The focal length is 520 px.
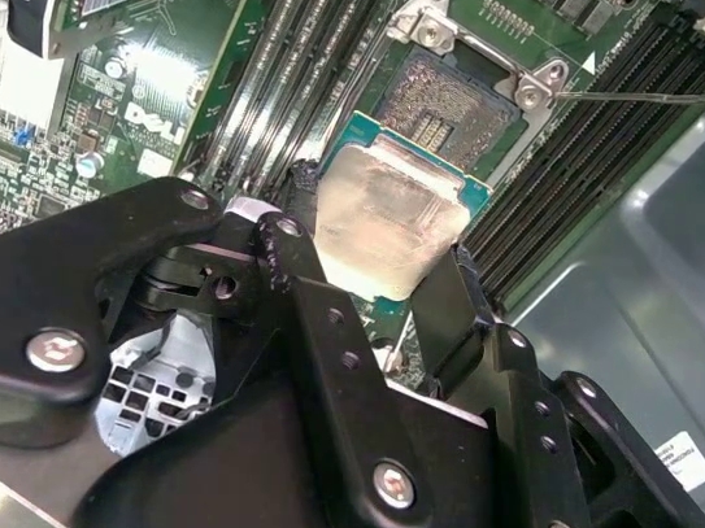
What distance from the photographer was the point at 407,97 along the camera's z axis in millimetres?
202

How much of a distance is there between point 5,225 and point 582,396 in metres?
0.252

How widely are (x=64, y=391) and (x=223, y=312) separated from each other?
0.050 m

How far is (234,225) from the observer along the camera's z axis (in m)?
0.115

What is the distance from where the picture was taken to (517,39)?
0.192 meters

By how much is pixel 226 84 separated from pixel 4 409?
154 millimetres

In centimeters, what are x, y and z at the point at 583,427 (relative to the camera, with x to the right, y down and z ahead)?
(4.7, 3.3, 10.4)

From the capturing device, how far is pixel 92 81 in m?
0.200

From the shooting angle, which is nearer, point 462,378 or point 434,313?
point 462,378

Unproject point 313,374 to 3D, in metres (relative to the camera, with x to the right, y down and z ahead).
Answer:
(-0.006, 0.016, 0.073)

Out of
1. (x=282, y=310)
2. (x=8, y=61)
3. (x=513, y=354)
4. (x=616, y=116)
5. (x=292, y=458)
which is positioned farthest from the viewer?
(x=616, y=116)

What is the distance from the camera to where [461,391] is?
0.114 meters

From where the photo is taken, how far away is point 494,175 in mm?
222

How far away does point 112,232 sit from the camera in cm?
8.3

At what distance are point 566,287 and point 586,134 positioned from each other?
0.071 m

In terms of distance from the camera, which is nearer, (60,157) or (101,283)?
(101,283)

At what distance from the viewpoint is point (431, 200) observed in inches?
5.55

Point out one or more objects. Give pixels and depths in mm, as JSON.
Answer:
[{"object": "cpu", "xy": [392, 222], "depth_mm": 144}]
